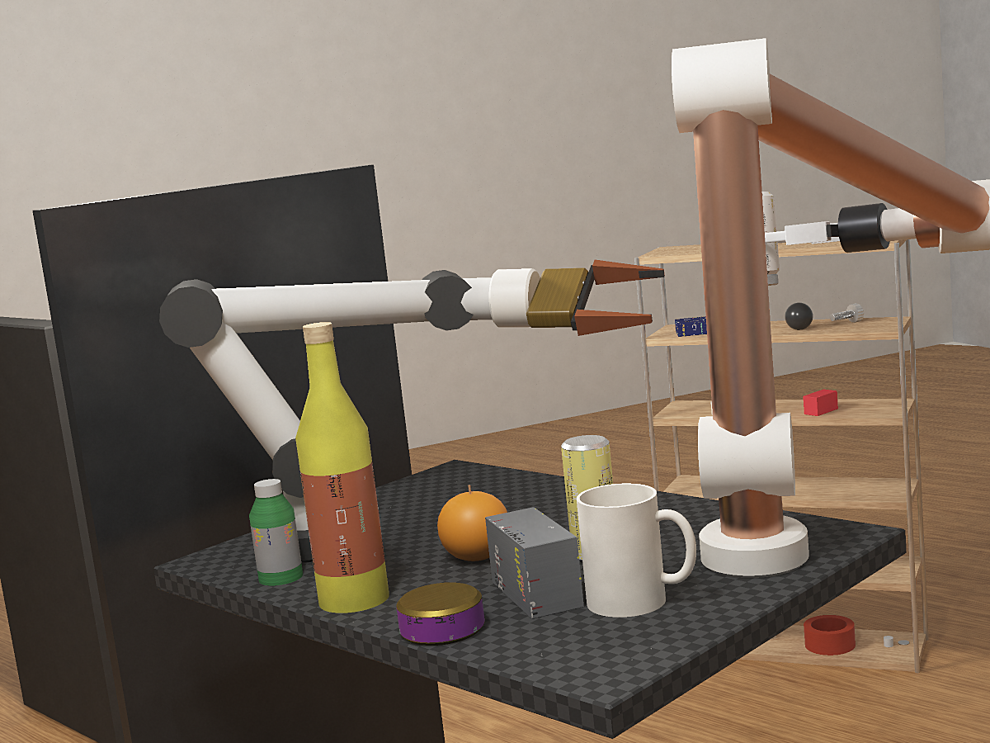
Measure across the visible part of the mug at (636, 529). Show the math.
Physical span ≈ 13.2 cm
Opposite edges: (632, 483), (645, 613)
Span in the image = √((645 - 632)² + (613 - 483)²) = 131 px
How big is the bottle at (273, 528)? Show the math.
Physical span ≈ 12.0 cm
Opposite edges: (266, 479), (281, 584)
Span in the image = √((281 - 266)² + (584 - 479)²) = 106 px
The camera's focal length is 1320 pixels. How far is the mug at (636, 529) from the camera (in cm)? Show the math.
Distance = focal length · physical span / span in the image = 1320 · 13.2 / 131 = 133.0 cm
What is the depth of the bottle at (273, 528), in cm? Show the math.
Distance = focal length · physical span / span in the image = 1320 · 12.0 / 106 = 149.4 cm
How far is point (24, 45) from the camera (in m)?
4.37
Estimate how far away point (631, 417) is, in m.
5.18
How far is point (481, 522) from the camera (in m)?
1.47
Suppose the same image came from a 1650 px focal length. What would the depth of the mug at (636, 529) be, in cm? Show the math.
Distance = focal length · physical span / span in the image = 1650 · 13.2 / 131 = 166.3 cm
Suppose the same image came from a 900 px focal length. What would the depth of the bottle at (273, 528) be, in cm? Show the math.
Distance = focal length · physical span / span in the image = 900 · 12.0 / 106 = 101.9 cm
